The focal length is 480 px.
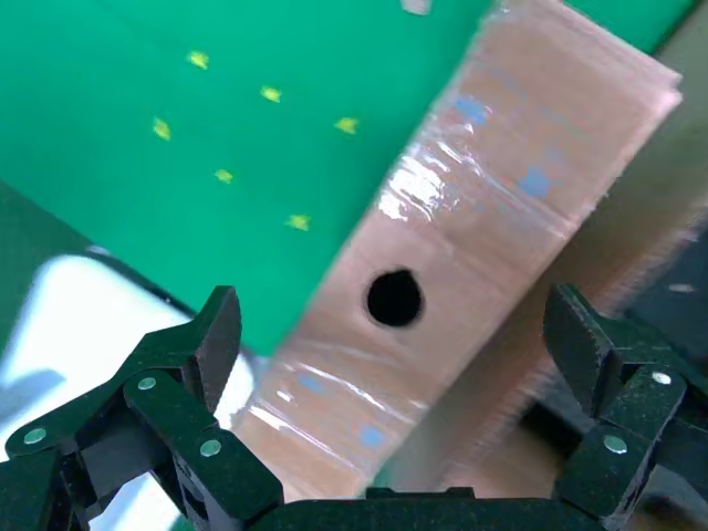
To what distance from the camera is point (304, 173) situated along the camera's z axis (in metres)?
0.371

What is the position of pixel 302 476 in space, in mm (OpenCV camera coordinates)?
(-18, 73, 166)

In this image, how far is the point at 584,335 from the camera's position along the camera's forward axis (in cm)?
12.0

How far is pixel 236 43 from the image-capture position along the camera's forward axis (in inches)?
13.72

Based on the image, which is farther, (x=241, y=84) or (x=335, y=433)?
(x=241, y=84)

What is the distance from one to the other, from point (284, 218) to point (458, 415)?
0.741 ft

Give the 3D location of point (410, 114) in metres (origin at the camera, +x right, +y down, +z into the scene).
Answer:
(0.041, -0.107, 0.343)

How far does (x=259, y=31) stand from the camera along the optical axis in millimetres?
343

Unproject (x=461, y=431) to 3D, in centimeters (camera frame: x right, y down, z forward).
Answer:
(4.6, 7.1, 20.4)

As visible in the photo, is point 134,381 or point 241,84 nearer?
point 134,381

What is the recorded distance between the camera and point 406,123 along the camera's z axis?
0.346 metres

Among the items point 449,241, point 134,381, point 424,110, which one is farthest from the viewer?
point 424,110

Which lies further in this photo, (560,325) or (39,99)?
(39,99)

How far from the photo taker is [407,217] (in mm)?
139

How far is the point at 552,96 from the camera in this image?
12.5 centimetres

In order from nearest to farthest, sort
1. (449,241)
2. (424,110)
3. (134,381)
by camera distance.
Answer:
(134,381)
(449,241)
(424,110)

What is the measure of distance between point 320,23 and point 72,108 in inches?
8.35

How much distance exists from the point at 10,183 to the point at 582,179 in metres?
0.465

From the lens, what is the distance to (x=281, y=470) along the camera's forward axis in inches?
6.55

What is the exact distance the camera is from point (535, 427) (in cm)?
39.7

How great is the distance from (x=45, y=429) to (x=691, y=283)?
44.5 centimetres

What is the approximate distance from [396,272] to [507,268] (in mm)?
33

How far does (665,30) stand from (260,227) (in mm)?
313
